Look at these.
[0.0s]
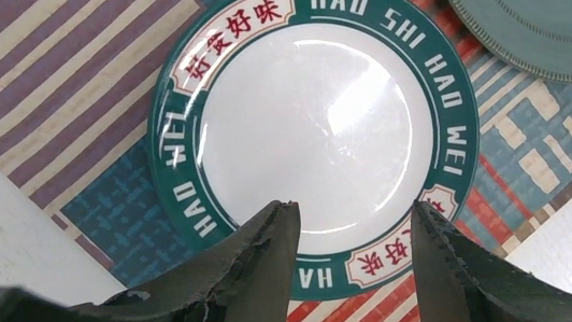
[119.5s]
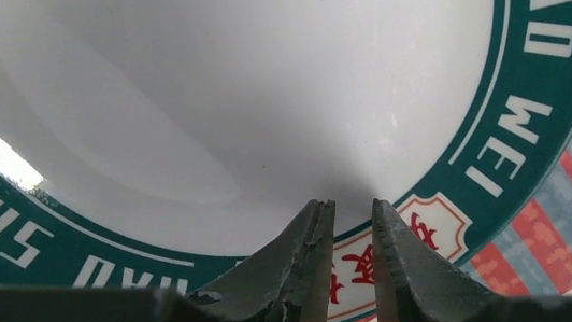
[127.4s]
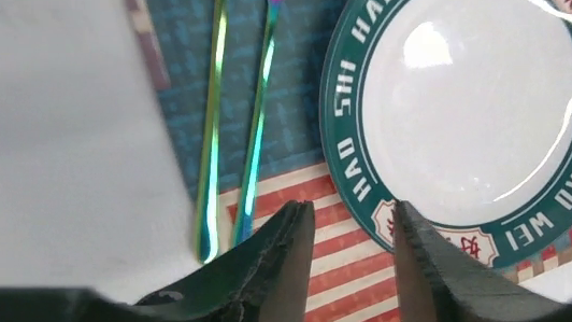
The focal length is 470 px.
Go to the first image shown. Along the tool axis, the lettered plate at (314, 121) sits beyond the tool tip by 4.9 inches.
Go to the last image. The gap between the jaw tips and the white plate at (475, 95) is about 5.9 inches.
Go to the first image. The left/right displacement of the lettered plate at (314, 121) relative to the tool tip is 1.0 inches left.
